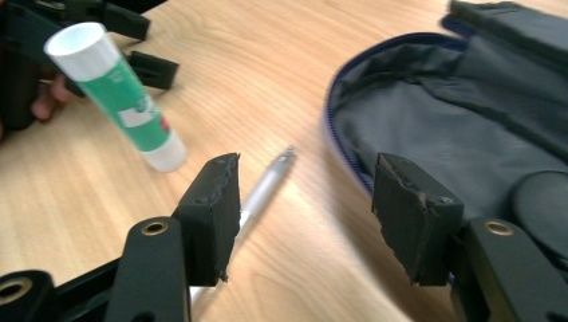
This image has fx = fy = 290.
Input: How about the glue stick, does it exceed 48 mm across? Format: JSON
Output: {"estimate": false}
Input: Farther one, the open grey pencil case or the glue stick? Format: JSON
Output: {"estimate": "open grey pencil case"}
Input: What distance is the silver pen from the camera at, in mm? Format: JSON
Output: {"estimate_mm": 173}
